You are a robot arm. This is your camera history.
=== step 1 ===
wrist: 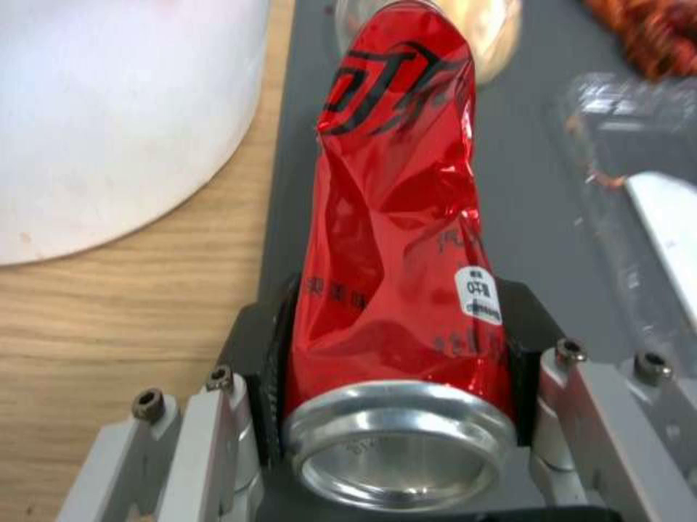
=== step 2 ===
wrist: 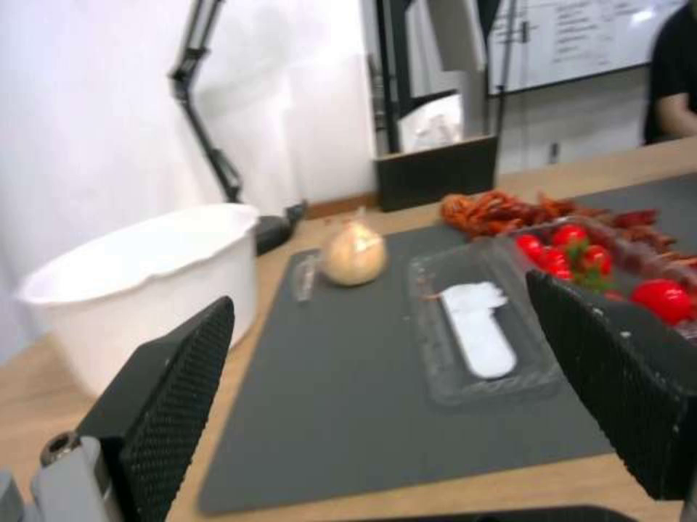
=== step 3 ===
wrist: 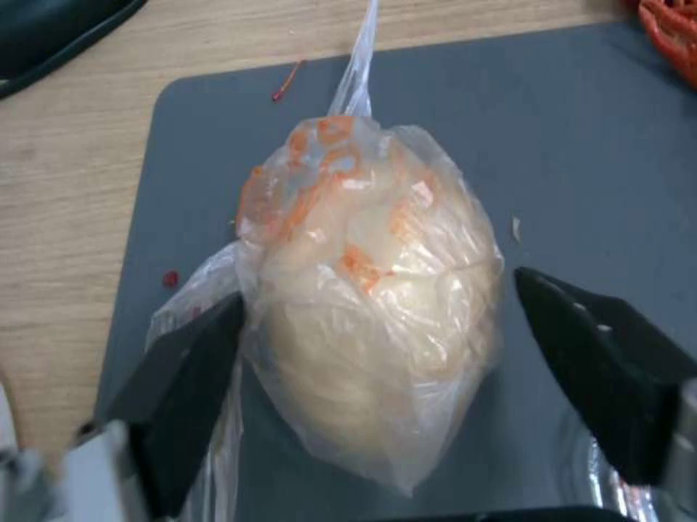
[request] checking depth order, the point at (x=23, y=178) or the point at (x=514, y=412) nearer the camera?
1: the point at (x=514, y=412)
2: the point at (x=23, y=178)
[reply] 1: the point at (x=514, y=412)
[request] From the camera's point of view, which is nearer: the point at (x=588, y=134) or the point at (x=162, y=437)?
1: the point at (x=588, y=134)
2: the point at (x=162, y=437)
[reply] 2: the point at (x=162, y=437)
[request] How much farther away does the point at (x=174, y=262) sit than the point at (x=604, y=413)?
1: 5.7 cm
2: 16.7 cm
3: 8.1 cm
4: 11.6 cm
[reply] 3: 8.1 cm
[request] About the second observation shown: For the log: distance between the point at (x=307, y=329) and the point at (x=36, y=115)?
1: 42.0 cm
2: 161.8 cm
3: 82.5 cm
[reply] 3: 82.5 cm
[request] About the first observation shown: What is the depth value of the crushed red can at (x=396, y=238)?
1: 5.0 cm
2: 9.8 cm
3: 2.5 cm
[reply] 2: 9.8 cm
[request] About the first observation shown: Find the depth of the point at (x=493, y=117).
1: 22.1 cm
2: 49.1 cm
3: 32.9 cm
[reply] 1: 22.1 cm
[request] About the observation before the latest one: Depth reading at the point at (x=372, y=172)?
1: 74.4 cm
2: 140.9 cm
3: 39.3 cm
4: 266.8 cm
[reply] 1: 74.4 cm
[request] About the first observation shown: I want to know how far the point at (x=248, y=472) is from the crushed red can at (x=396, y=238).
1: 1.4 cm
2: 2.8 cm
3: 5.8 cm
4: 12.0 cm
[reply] 3: 5.8 cm
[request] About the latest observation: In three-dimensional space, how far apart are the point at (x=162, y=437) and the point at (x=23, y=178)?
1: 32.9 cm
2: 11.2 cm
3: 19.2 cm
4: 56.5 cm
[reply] 3: 19.2 cm
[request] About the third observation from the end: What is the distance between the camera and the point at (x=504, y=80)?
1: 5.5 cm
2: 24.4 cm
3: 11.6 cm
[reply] 2: 24.4 cm
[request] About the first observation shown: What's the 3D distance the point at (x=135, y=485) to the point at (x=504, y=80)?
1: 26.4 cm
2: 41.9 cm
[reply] 1: 26.4 cm
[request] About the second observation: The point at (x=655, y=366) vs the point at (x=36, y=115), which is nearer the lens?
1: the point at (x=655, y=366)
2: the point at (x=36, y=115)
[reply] 1: the point at (x=655, y=366)
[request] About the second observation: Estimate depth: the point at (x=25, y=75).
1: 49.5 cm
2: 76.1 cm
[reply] 2: 76.1 cm
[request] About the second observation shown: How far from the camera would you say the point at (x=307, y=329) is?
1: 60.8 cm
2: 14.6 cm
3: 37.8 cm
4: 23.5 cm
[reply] 3: 37.8 cm
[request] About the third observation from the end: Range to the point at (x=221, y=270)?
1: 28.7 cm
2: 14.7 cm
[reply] 2: 14.7 cm
